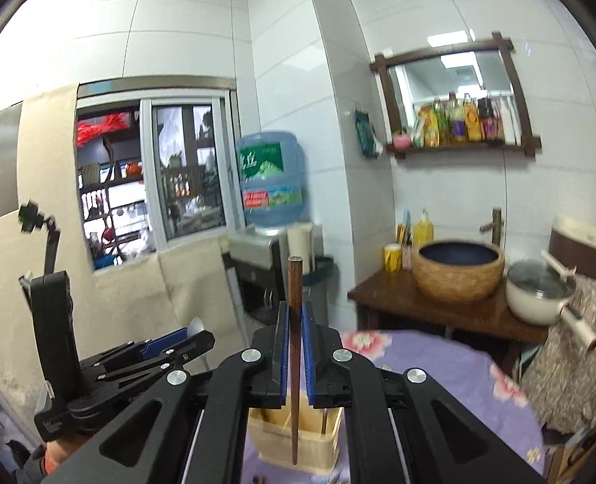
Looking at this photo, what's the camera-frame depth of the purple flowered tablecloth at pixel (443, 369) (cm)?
Its depth is about 42.5 cm.
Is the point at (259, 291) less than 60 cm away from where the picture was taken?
Nope.
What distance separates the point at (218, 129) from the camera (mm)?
It's about 1038 mm away.
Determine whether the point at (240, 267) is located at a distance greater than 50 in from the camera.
Nope.
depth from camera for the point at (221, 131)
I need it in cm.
104.9 cm, roughly.
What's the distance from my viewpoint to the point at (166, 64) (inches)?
Around 30.4 in.
